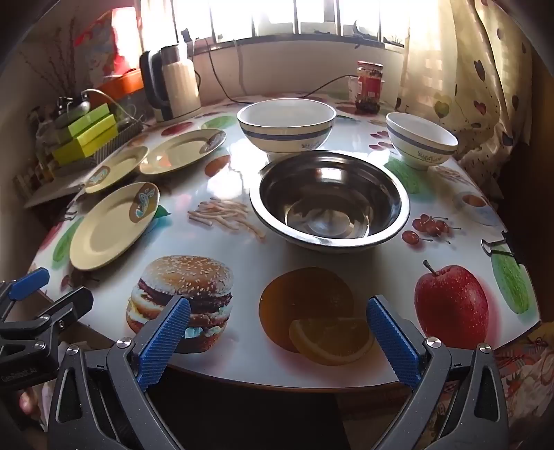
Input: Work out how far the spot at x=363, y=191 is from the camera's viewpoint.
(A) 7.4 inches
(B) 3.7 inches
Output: (A) 7.4 inches
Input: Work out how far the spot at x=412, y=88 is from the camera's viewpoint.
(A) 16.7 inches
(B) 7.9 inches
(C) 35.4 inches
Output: (A) 16.7 inches
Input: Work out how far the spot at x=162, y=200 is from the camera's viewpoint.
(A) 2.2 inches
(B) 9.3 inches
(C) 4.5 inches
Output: (B) 9.3 inches
